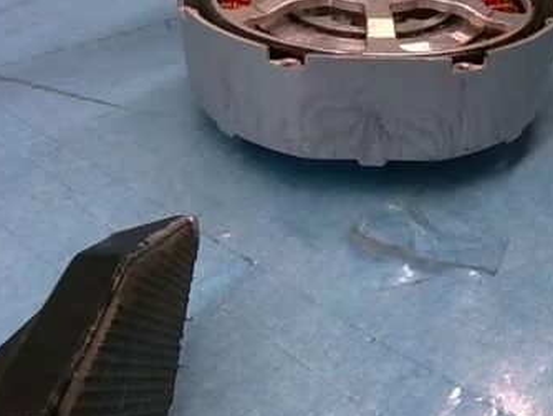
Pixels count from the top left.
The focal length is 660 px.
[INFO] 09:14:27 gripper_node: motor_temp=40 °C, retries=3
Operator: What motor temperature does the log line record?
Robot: 40 °C
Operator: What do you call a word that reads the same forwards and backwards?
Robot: A palindrome
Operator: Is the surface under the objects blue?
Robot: Yes, it's light blue.
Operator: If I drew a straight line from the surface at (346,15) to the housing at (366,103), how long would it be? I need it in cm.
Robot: 3.5
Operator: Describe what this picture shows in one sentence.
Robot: A dark, ridged gripper finger reaches in over a worn blue surface, with a round grey metal part with an open top and a scrap of clear plastic-like film nearby.
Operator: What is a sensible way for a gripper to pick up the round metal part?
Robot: Grip it firmly by its grey outer rim and keep clear of the exposed parts inside.
